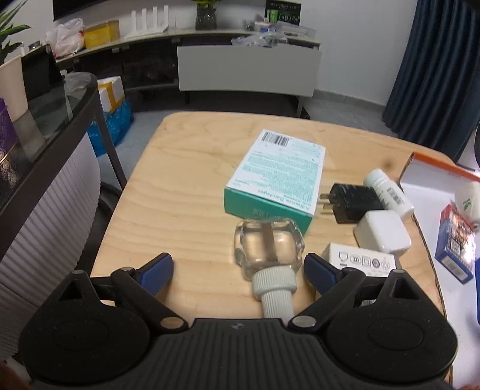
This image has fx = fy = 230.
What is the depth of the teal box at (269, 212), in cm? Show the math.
True size ≈ 7.1 cm
Edges: (224, 199), (309, 224)
Apparent size = √((309 - 224)² + (224 - 199)²) = 89 px
Depth = focal length × true size / apparent size = 230 × 7.1 / 89 = 18.3 cm
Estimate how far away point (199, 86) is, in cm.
86.2
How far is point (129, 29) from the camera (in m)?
0.872
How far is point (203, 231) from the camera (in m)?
0.182
